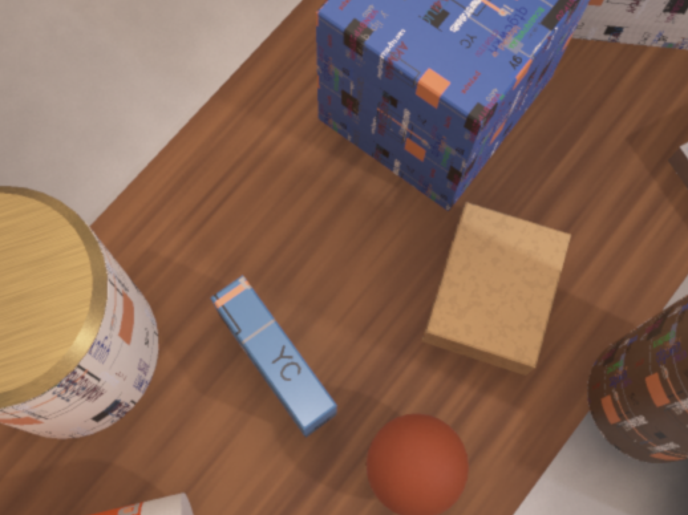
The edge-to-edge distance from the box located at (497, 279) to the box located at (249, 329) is 48 millimetres.
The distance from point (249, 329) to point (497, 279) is 104 millimetres.
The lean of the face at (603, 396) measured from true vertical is 0 deg.
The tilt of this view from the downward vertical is 15 deg.
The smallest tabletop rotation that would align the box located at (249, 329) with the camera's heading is 40 deg.
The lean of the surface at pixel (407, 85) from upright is 0 deg.
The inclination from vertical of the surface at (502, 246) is 90 deg.
